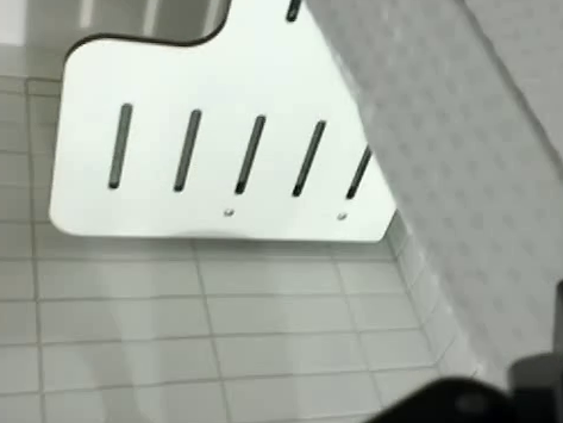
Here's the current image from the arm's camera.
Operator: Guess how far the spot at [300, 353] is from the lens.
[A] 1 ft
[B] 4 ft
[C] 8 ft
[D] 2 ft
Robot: [B] 4 ft
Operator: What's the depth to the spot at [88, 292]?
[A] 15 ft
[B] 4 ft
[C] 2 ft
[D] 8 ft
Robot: [B] 4 ft
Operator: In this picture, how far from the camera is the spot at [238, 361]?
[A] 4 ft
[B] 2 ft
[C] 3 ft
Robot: [A] 4 ft
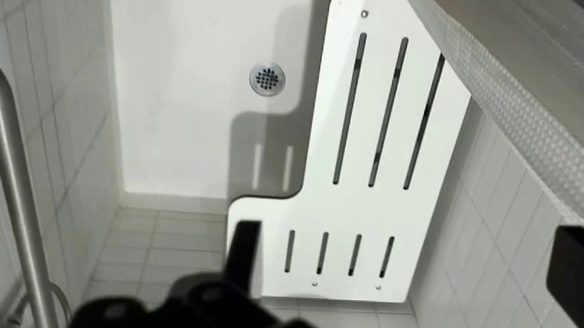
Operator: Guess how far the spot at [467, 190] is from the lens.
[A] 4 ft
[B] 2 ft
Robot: [A] 4 ft
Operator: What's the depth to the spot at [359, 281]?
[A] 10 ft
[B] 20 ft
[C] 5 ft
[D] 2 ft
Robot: [C] 5 ft
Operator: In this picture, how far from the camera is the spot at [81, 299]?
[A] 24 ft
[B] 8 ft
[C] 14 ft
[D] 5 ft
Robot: [D] 5 ft
